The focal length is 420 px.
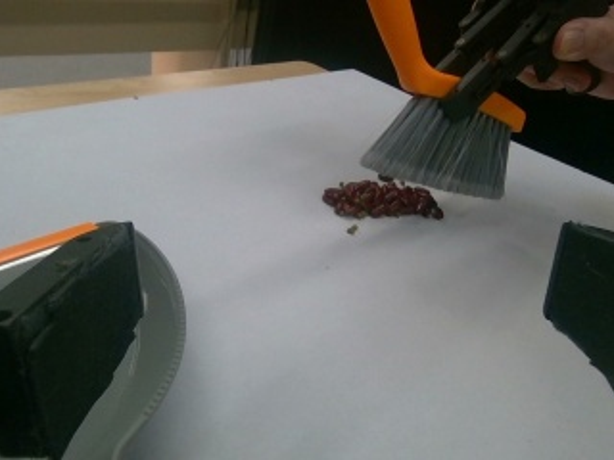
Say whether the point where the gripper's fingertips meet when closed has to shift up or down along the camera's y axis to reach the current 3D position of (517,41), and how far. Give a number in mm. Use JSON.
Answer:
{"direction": "up", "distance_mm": 123}

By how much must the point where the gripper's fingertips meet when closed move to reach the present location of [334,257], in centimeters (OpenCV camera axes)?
(1.1, 1.7, 17.5)

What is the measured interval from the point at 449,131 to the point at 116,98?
34.7 centimetres

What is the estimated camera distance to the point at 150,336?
0.189 meters

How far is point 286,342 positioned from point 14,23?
1510 mm

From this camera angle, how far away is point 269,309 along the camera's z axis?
0.773 feet

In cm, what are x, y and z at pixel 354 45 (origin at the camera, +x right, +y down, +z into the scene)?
(12.6, -49.9, 112.2)

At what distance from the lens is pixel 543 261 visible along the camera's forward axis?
0.343 m

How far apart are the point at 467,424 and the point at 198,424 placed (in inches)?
5.05

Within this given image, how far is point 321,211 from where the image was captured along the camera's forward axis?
1.080ft

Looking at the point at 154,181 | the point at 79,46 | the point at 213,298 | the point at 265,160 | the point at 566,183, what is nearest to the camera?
the point at 213,298

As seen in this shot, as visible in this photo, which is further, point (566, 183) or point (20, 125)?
point (566, 183)

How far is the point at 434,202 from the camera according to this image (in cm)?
37.9

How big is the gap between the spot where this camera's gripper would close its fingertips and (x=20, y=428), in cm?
7.7

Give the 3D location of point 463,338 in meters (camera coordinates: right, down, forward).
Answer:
(0.094, 0.065, 0.251)

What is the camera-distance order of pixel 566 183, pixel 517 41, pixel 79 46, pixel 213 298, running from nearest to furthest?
pixel 213 298, pixel 517 41, pixel 566 183, pixel 79 46

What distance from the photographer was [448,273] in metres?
0.301

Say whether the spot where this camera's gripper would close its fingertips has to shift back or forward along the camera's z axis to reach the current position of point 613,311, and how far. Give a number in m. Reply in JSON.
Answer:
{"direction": "back", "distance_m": 0.033}

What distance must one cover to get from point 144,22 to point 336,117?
52.63 inches

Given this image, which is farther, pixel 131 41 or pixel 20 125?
pixel 131 41

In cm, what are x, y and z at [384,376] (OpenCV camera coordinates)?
(4.0, 7.6, 21.7)

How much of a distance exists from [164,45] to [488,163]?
5.260 ft

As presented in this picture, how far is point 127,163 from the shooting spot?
323mm

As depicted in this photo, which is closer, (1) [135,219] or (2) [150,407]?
(2) [150,407]

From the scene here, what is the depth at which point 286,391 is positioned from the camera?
0.197m

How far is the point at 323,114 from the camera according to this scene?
50.6 cm

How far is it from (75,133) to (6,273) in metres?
0.175
